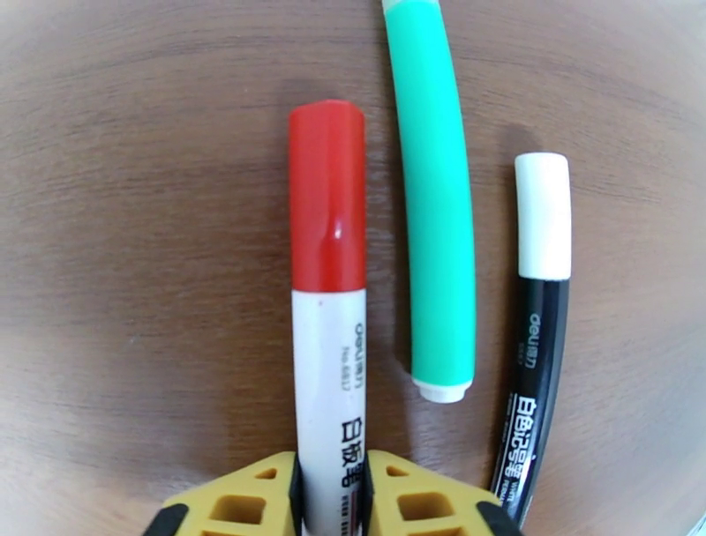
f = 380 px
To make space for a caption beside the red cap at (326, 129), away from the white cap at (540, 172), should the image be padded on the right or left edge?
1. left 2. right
1
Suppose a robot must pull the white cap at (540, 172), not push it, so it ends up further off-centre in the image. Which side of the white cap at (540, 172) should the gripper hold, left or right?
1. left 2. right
2
